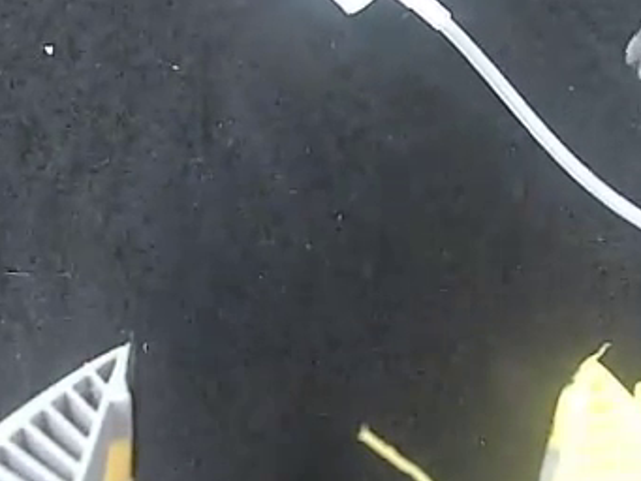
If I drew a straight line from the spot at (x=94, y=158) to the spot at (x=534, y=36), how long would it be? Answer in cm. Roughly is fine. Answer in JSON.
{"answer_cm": 10}
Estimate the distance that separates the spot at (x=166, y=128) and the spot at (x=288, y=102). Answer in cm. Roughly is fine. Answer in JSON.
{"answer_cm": 3}
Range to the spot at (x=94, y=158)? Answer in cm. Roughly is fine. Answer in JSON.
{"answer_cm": 18}
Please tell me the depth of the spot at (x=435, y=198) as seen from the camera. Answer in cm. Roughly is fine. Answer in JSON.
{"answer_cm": 19}
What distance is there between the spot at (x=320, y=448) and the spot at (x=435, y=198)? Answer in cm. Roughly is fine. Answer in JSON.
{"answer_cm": 6}
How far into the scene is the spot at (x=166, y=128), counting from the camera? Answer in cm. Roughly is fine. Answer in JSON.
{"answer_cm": 18}
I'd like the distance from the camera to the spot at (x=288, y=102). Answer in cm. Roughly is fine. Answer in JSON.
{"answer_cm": 19}
